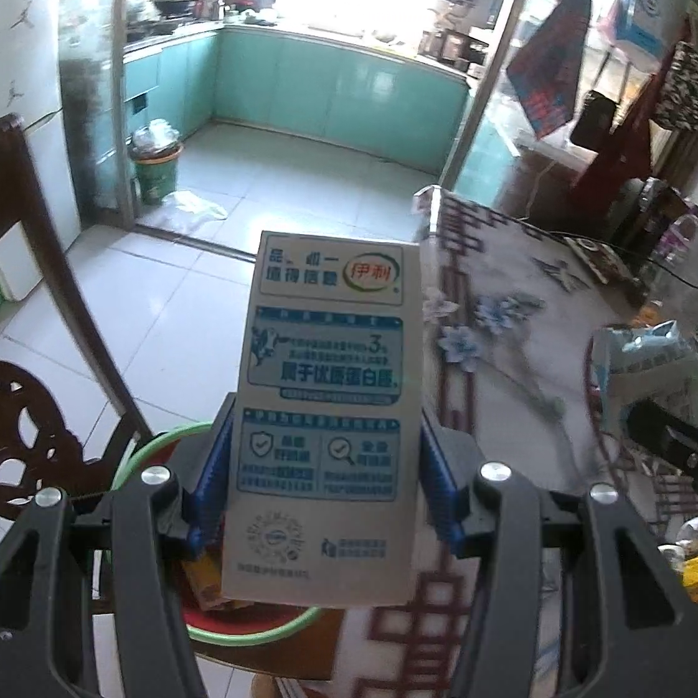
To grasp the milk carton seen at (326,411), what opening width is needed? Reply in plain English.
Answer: 4.9 cm wide.
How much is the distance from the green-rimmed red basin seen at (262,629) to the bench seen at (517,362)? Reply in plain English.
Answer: Approximately 41.3 cm.
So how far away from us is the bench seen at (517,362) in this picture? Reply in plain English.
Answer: The camera is 42.7 cm from the bench seen at (517,362).
